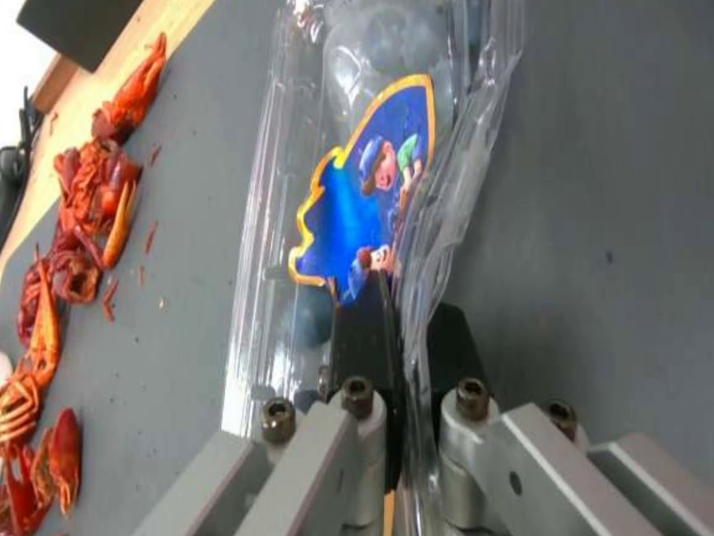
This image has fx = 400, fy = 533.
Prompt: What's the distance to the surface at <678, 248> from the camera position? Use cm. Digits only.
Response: 10.2

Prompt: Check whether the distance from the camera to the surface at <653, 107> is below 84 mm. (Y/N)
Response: N

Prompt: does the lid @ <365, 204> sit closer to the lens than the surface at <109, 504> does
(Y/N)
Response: Y

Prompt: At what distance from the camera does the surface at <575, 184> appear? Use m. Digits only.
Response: 0.121

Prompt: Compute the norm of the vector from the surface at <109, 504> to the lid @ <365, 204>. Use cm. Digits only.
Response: 20.9

